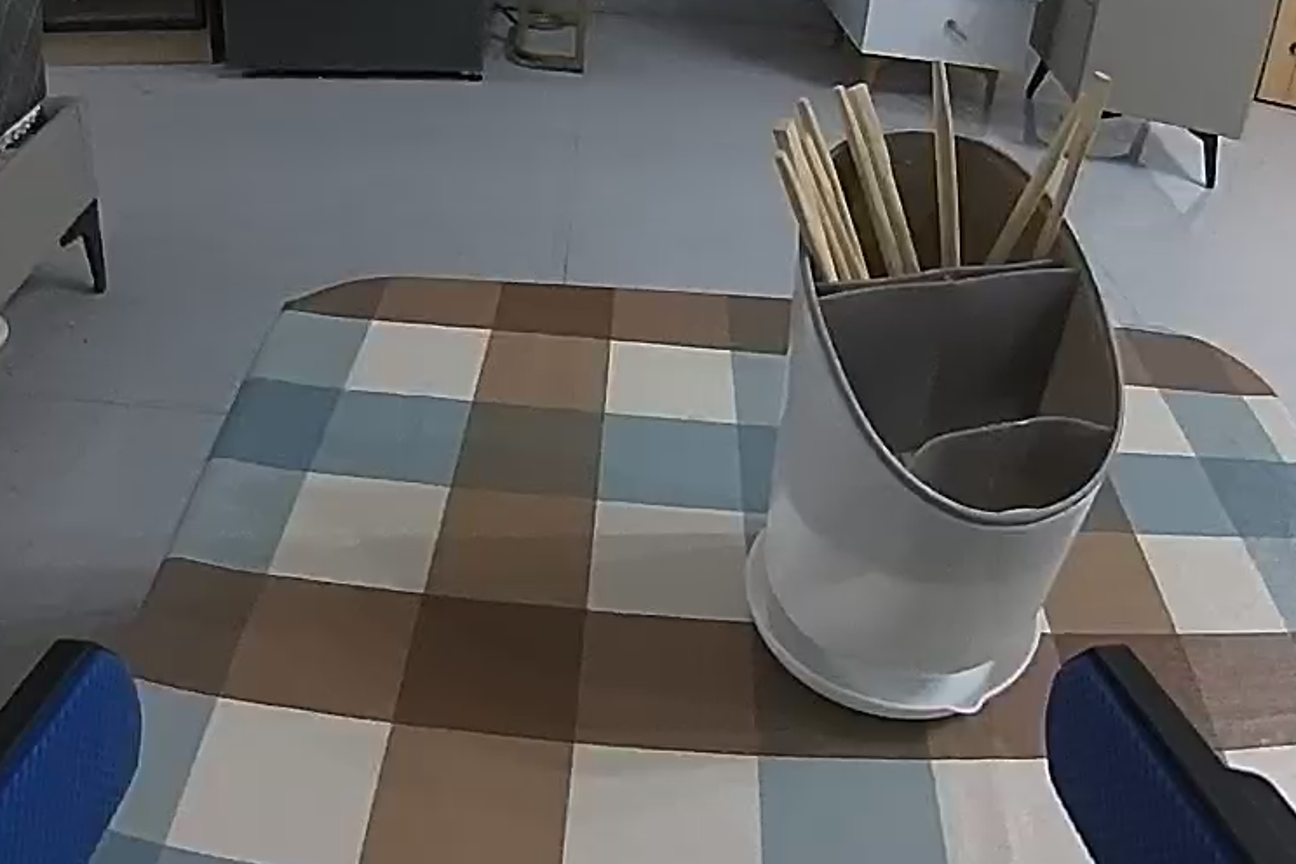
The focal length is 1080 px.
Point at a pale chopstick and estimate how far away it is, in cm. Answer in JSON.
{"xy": [856, 101], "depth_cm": 33.1}
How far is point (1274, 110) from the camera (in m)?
2.343
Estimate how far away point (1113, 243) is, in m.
1.553
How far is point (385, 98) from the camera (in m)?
1.799
